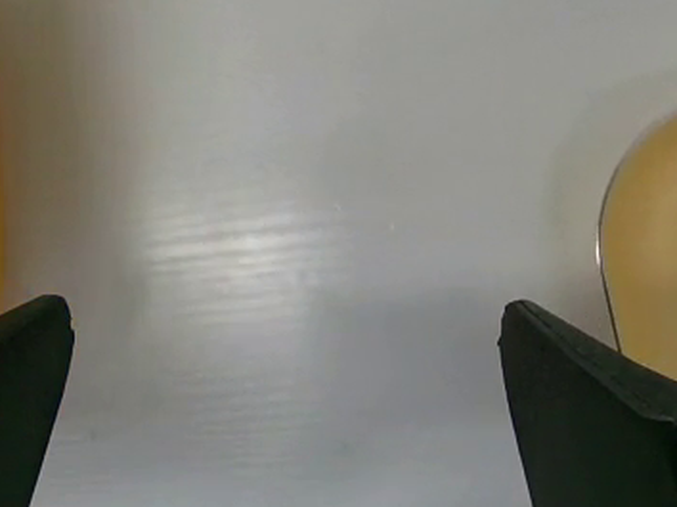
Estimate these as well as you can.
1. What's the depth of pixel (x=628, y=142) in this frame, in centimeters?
Approximately 26.5 centimeters.
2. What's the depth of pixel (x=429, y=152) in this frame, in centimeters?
Approximately 27.4 centimeters.
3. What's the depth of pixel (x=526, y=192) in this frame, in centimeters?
Approximately 26.9 centimeters.
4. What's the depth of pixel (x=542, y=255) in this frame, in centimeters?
Approximately 26.8 centimeters.
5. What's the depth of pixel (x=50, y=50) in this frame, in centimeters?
Approximately 29.3 centimeters.
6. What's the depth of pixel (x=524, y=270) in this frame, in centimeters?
Approximately 26.9 centimeters.
